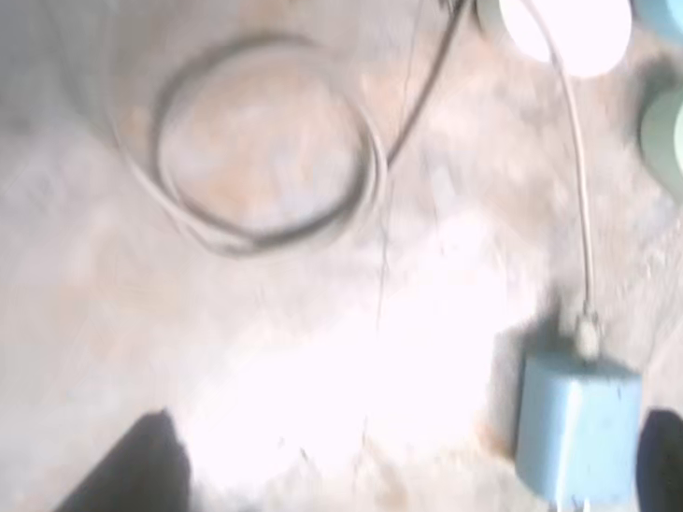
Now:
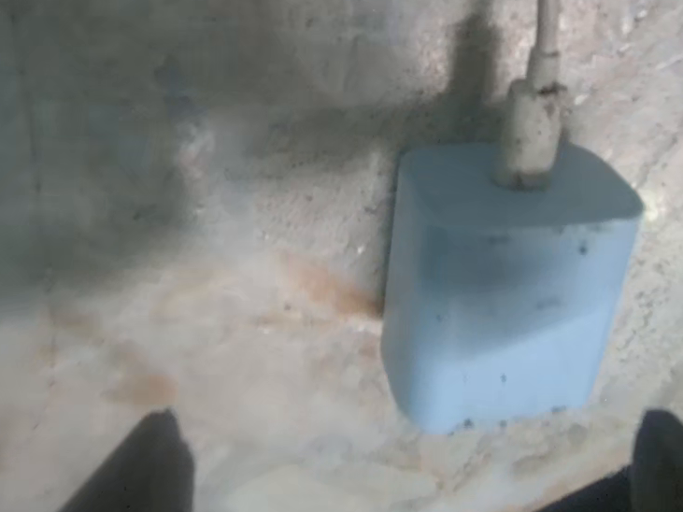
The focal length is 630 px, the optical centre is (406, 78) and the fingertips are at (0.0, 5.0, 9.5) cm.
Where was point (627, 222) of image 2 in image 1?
[637, 381]
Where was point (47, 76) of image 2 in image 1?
[388, 306]
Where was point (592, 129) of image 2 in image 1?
[611, 346]
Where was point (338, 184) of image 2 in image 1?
[495, 373]
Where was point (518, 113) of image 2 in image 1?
[581, 330]
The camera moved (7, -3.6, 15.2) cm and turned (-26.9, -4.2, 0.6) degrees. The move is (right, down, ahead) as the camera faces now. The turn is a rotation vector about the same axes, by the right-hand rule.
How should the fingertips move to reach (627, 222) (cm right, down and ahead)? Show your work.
Match in image 1: (637, 381)
Lens distortion: small, but non-square pixels can throw off triangulation
Depth by eye ≈ 11.2 cm
Right of the camera ≈ 3.9 cm
Down from the camera ≈ 2.4 cm
Offset = (right, down, depth) − fingertips = (3.9, 2.4, 11.2) − (0.0, 5.0, 9.5) = (3.9, -2.6, 1.7) cm
Would the fingertips close on that exact spot? no
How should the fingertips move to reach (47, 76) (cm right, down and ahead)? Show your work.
Match in image 1: (388, 306)
Lens distortion: small
With the camera's turn undone = (388, 306) rotated by (26.9, 4.2, -0.6) degrees = (436, 0)
Shift in x = 436 − 47 = 389 px
Pixels from centre = 436 − 406 = 30 px
Depth = (focal length × move right − pixels from centre × move ahead) / shift = (630 × 7 − 30 × 15.2) / 389 = (4410 − 456) / 389 = 3954 / 389 = 10.2 cm
Right of the camera = (x − centre x) × depth / focal length = (47 − 406) × 10.2 / 630 = -5.8 cm
Down from the camera = (y − centre y) × depth / focal length = (76 − 78) × 10.2 / 630 = 0.0 cm
Offset = (right, down, depth) − fingertips = (-5.8, 0.0, 10.2) − (0.0, 5.0, 9.5) = (-5.8, -5.0, 0.7) cm
Would the fingertips close on that exact spot? no
